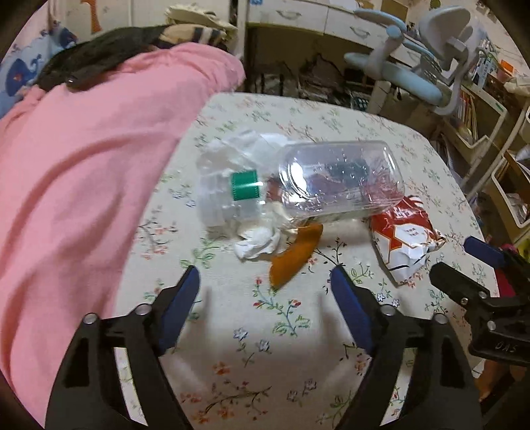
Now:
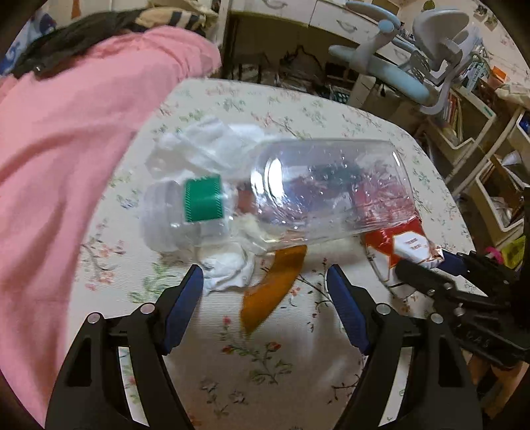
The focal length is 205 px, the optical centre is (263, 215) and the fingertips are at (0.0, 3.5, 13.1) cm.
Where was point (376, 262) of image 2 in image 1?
[379, 245]
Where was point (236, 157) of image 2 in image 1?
[266, 157]
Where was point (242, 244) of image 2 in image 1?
[272, 223]
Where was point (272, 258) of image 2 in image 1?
[295, 234]
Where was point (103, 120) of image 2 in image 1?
[150, 128]
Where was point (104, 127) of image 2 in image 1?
[152, 134]
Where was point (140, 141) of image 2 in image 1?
[185, 147]
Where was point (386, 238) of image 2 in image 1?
[388, 224]
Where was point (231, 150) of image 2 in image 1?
[262, 152]
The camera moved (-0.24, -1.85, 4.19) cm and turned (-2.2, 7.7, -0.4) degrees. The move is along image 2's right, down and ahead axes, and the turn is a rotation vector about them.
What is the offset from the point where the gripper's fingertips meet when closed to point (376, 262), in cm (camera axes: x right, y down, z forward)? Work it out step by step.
Match in image 1: (379, 245)
Lens distortion: too large to triangulate
Depth by eye ≈ 14.8 cm
Right of the camera ≈ 9.3 cm
Down from the camera ≈ 3.9 cm
Offset = (right, down, depth) - fingertips = (9.3, 3.9, 14.8) - (0.0, 3.5, 13.1) = (9.3, 0.4, 1.7) cm
Between the fingers? no
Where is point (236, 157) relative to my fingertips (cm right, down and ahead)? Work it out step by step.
Match in image 1: (266, 157)
Lens distortion: small
With the camera's turn undone = (266, 157) rotated by (2.2, -7.7, 0.4) degrees = (239, 148)
Parallax in y = 148 - 157 = -9 px, too small to triangulate
Depth by eye ≈ 12.1 cm
Right of the camera = (x - centre x) × depth / focal length = (236 - 263) × 12.1 / 205 = -1.6 cm
Down from the camera = (y - centre y) × depth / focal length = (157 - 215) × 12.1 / 205 = -3.4 cm
Offset = (right, down, depth) - fingertips = (-1.6, -3.4, 12.1) - (0.0, 3.5, 13.1) = (-1.6, -6.9, -1.0) cm
Between the fingers? no
